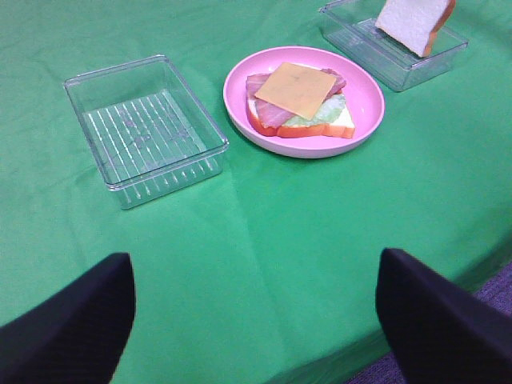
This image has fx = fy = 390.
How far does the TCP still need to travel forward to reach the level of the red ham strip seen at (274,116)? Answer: 38.6 centimetres
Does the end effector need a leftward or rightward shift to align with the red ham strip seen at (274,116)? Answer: Right
